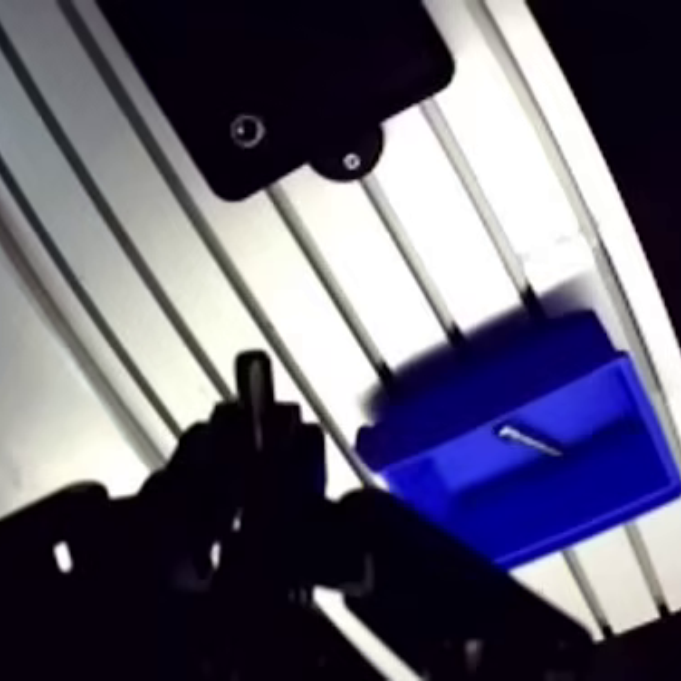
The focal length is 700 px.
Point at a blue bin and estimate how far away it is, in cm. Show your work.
Location: (526, 489)
Opposite edges: (474, 357), (556, 549)
Apparent size = √((556 - 474)² + (549 - 357)²) = 209 px
Actual size ≈ 12.5 cm
Depth = focal length × actual size / apparent size = 700 × 12.5 / 209 = 41.9 cm
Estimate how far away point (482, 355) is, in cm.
41.9
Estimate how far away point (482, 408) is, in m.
0.370
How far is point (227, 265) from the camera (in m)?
0.414
